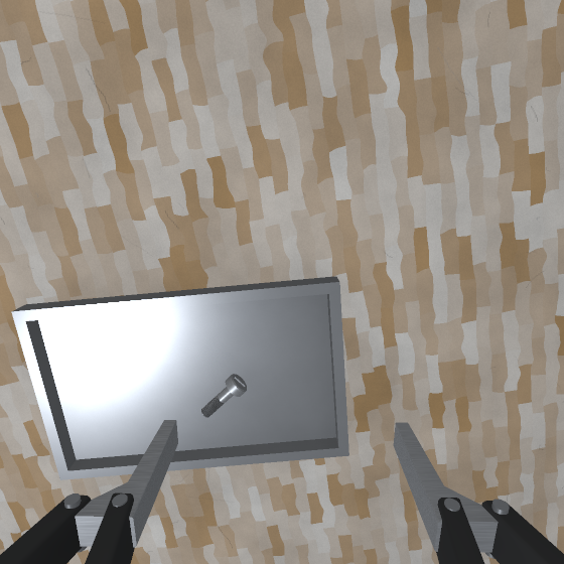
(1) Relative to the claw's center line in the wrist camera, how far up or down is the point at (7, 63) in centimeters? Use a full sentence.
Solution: Seen from the wrist camera, the point at (7, 63) sits off the gripper axis vertically, at 16.9 centimetres up.
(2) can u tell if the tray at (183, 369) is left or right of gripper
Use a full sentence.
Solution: Compared with the jaws, the tray is off to the left.
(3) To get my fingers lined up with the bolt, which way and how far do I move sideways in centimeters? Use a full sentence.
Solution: Compared with the fingertips, the bolt sits off to the side by 3.6 centimetres left.
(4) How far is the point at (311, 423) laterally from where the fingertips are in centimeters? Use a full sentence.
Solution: Laterally, the point at (311, 423) lies away from the gripper tips by 1.9 centimetres right.
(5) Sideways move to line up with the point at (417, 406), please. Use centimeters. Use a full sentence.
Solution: Taken left-right from the claw, the point at (417, 406) is located 9.7 centimetres right.
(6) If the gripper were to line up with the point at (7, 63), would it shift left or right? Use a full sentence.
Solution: Relative to the end effector, the point at (7, 63) falls on the left.
